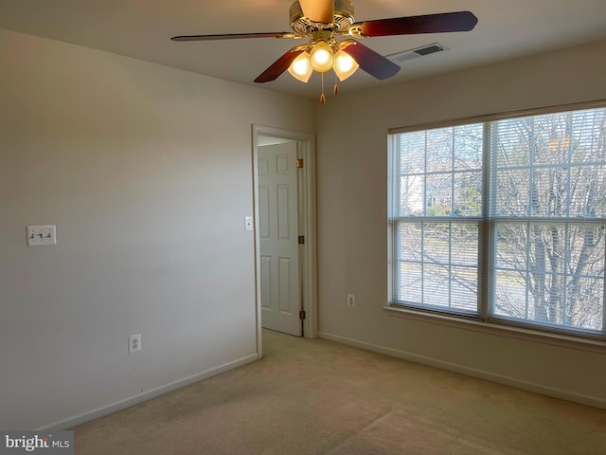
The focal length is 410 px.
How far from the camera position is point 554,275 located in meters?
2.87

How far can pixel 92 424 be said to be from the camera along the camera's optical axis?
102 inches

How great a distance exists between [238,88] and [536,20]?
84.9 inches

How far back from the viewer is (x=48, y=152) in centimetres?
245

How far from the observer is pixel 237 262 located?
3.49 meters

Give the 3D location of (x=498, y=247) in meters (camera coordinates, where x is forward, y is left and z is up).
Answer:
(3.10, -1.46, -0.15)

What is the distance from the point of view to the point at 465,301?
3.28 m

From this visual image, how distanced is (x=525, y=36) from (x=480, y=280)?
5.57 ft

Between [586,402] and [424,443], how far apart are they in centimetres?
128

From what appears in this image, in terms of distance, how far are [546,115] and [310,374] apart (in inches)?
101

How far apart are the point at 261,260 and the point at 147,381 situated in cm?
190

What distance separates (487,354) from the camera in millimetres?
3160

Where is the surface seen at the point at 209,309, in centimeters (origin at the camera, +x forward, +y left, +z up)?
(330, 74, -65)

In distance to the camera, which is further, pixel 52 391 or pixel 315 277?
pixel 315 277

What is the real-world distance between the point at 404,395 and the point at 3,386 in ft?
8.13

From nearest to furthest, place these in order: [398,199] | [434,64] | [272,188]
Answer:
[434,64] → [398,199] → [272,188]

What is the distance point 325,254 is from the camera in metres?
4.16

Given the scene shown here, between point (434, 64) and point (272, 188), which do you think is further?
point (272, 188)

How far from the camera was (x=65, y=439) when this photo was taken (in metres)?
2.44

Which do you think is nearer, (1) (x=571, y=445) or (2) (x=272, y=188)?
(1) (x=571, y=445)

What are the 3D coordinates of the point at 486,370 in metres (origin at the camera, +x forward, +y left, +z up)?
(3.17, -1.40, -1.09)

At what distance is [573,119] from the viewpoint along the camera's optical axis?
2.76 meters

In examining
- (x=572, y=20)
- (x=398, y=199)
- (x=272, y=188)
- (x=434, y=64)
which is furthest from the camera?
(x=272, y=188)
